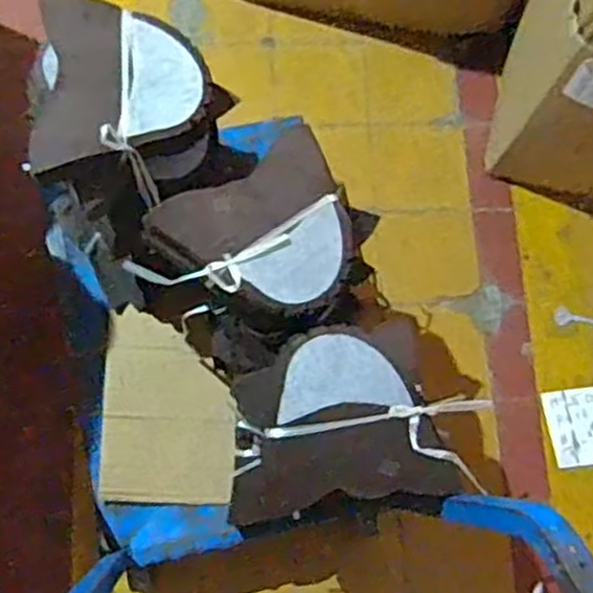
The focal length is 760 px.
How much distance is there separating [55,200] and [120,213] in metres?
0.303

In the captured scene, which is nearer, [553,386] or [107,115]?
[107,115]

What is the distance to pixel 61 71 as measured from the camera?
3.130ft

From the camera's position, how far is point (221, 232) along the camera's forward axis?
3.248 ft

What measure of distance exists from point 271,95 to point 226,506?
85.2 centimetres

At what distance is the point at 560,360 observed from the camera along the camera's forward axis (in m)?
1.491

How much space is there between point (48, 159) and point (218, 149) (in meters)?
0.246

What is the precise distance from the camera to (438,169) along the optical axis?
159.8cm

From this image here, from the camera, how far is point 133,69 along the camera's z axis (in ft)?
3.166

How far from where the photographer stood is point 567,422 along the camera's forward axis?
1.433m

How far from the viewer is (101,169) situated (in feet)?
3.234

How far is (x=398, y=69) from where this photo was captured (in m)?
1.574

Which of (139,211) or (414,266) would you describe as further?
(414,266)

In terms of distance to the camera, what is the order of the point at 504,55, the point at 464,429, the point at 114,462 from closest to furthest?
1. the point at 114,462
2. the point at 464,429
3. the point at 504,55

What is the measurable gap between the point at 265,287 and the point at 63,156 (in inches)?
11.43

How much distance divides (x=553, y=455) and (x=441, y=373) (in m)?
0.253

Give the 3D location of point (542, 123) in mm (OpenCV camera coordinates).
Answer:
(430, -300, 1392)

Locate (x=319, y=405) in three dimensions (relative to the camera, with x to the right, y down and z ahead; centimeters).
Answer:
(2.8, 13.3, 92.0)

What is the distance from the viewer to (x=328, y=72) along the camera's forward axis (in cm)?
157.1

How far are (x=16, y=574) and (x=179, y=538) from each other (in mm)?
400

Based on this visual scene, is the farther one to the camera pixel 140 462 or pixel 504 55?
pixel 504 55

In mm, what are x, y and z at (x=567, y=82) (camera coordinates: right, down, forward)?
(435, -343, 1286)

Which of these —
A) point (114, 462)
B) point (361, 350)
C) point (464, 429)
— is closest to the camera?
point (361, 350)
